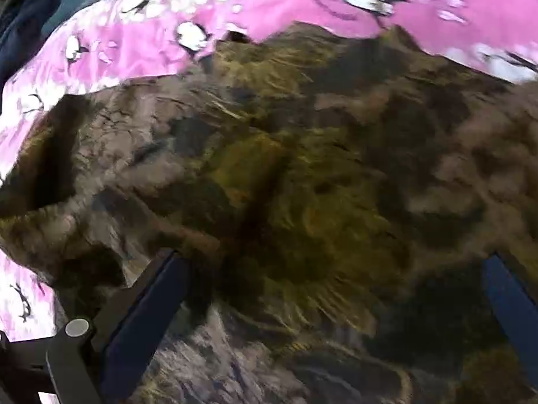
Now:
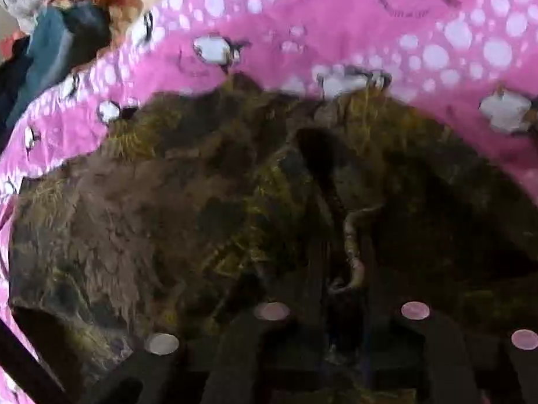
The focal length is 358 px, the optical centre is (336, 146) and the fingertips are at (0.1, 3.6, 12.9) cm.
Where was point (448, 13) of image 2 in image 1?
out of view
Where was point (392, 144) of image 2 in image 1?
out of view
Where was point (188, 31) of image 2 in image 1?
out of view
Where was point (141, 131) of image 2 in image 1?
[279, 63]
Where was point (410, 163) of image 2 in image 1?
out of view
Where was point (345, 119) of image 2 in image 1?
out of view
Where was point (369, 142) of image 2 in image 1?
out of view
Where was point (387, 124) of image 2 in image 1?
out of view
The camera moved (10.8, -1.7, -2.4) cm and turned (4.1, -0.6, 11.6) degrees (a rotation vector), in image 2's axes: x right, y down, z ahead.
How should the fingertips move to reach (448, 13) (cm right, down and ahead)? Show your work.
Same point in image 1: out of view, so can't triangulate
Depth by eye ≈ 24.0 cm
Right of the camera ≈ 8.2 cm
Down from the camera ≈ -9.8 cm
From the fingertips = (right, down, depth) − fingertips = (8.2, -9.8, 24.0) − (0.1, 3.6, 12.9) = (8.1, -13.4, 11.1) cm
Would the fingertips close on that exact spot? no
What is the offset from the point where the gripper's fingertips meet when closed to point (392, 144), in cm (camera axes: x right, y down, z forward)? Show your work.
Same point in image 1: out of view, so can't triangulate
Depth by eye ≈ 14.5 cm
Right of the camera = (x − centre x) × depth ÷ focal length = (392 − 336) × 14.5 ÷ 358 = 2.3 cm
Down from the camera = (y − centre y) × depth ÷ focal length = (144 − 146) × 14.5 ÷ 358 = -0.1 cm
From the fingertips = (right, down, depth) − fingertips = (2.3, -0.1, 14.5) − (0.1, 3.6, 12.9) = (2.2, -3.7, 1.6) cm
Would the fingertips close on that exact spot? no
